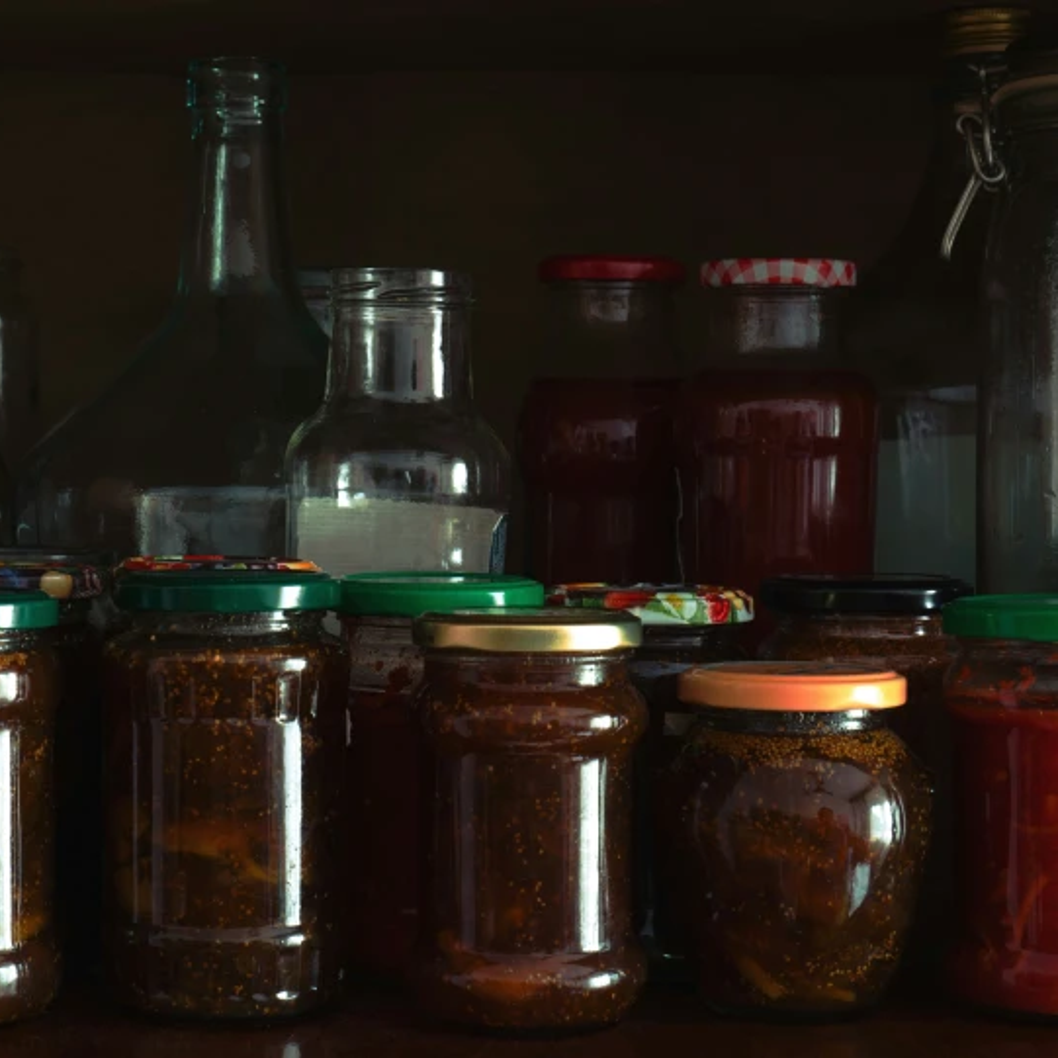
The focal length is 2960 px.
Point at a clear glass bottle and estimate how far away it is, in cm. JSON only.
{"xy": [933, 329], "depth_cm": 115.7}
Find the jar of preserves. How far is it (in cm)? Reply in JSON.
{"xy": [225, 789], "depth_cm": 92.9}
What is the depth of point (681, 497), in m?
1.110
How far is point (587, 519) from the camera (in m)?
1.128
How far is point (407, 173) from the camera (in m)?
1.271
